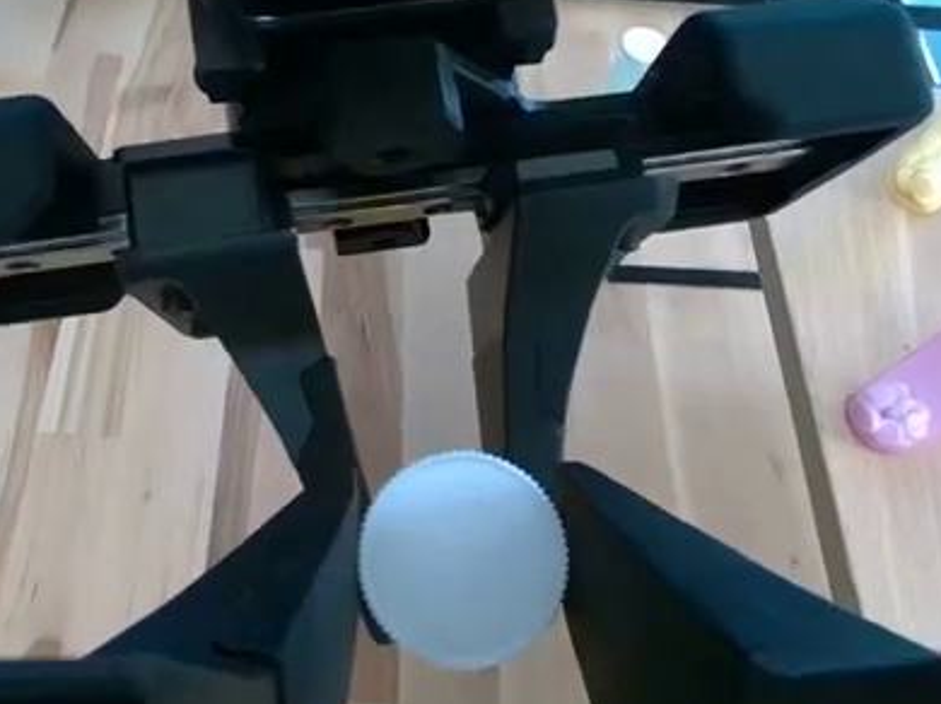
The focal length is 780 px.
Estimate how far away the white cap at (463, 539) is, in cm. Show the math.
True size ≈ 2.6 cm
Edges: (463, 452), (463, 669)
Size in pixels = 669 − 452 = 217 px
Distance from the camera = focal length × true size / size in pixels = 780 × 2.6 / 217 = 9.3 cm
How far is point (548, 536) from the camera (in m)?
0.10
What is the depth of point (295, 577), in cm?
7.2
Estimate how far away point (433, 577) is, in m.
0.10
